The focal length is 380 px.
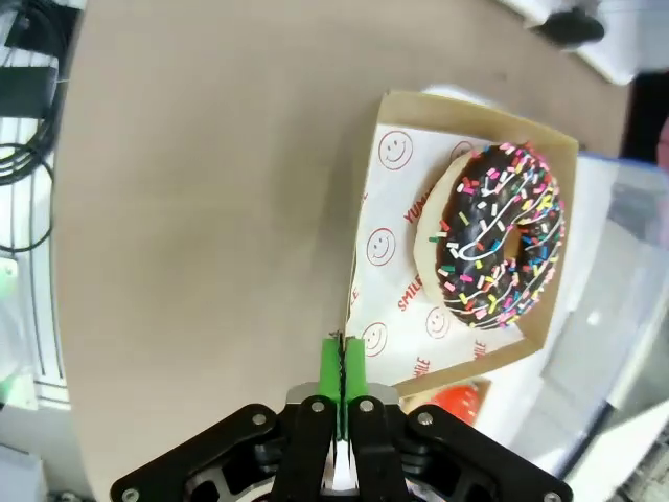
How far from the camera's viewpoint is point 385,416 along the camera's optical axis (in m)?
0.101

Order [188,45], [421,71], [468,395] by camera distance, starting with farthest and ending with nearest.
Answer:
[468,395]
[421,71]
[188,45]

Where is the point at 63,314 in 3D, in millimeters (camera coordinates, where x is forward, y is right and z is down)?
(262, -233, 48)

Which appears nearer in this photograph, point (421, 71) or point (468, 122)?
point (468, 122)

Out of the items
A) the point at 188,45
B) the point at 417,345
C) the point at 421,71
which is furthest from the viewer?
the point at 421,71

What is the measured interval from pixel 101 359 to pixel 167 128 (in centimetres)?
20.8

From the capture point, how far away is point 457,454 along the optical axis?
0.281 ft

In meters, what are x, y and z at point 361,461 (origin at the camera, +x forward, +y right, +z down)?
(0.082, 0.006, 0.049)

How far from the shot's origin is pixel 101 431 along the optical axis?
306 mm

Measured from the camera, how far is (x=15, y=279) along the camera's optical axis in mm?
351

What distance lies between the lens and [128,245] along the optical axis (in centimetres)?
26.4

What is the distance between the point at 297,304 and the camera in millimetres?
323

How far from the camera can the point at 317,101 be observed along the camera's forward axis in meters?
0.270

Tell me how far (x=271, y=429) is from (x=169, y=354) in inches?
9.68

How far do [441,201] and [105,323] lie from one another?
0.281 meters

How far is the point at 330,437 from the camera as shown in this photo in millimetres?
93

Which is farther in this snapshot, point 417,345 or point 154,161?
point 154,161

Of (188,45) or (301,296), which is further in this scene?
(301,296)

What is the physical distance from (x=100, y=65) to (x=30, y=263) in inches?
11.42

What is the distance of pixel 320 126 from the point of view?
0.278 m

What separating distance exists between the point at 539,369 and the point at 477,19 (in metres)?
0.426

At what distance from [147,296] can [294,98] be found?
19.4 centimetres

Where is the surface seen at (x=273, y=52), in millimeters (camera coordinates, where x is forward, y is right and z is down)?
(248, -46, -151)
